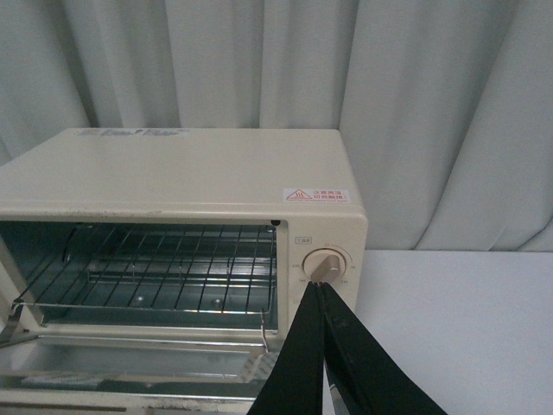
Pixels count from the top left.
extra camera distance the spot at (170,39) compared to the spot at (384,386): 315mm.
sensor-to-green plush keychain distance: Green plush keychain not found.
